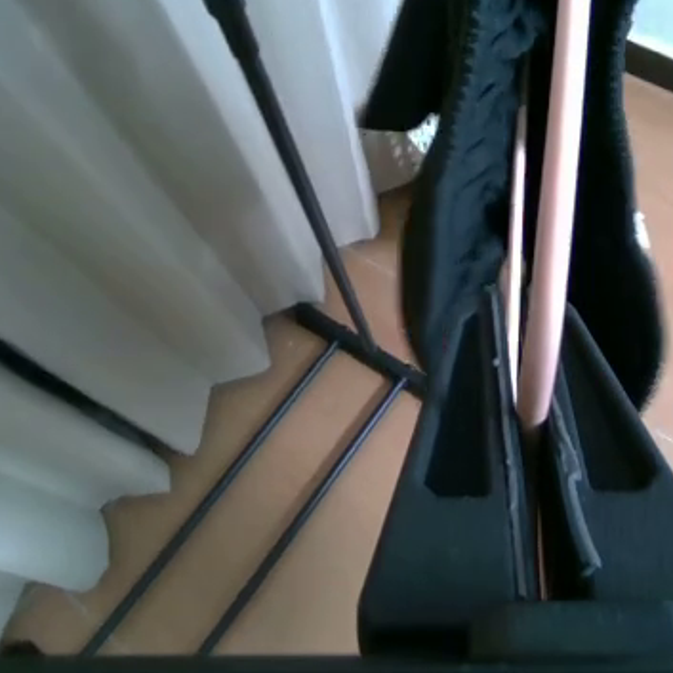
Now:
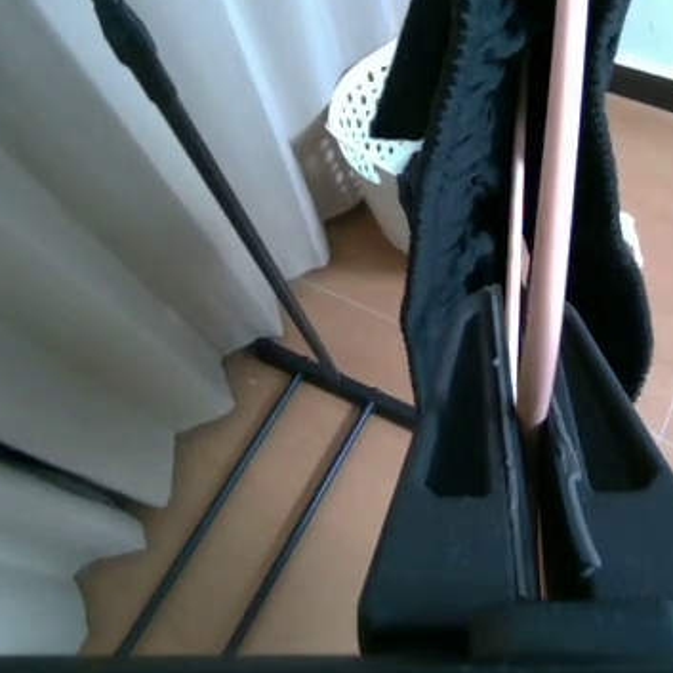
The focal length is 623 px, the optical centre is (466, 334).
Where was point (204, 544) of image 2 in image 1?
[226, 495]
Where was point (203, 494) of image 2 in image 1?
[230, 447]
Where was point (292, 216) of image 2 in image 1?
[348, 185]
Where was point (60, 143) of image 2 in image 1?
[136, 87]
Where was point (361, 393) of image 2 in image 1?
[394, 368]
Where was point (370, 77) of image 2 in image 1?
hidden
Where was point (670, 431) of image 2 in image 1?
out of view
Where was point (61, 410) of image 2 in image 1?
[108, 348]
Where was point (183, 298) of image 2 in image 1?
[234, 253]
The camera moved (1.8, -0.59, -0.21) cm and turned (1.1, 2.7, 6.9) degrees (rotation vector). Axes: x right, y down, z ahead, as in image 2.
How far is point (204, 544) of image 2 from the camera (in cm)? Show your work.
Match in image 1: (226, 495)
Lens distortion: small
Corrected for the turn = (226, 495) rotated by (-1.1, -2.7, -6.9) degrees = (213, 541)
Disparity in x = 213 - 204 = 9 px, too small to triangulate
Depth ≈ 110.9 cm
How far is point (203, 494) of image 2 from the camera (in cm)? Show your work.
Match in image 1: (230, 447)
Lens distortion: small
Corrected for the turn = (230, 447) rotated by (-1.1, -2.7, -6.9) degrees = (211, 492)
Disparity in x = 211 - 203 = 8 px, too small to triangulate
Depth ≈ 114.9 cm
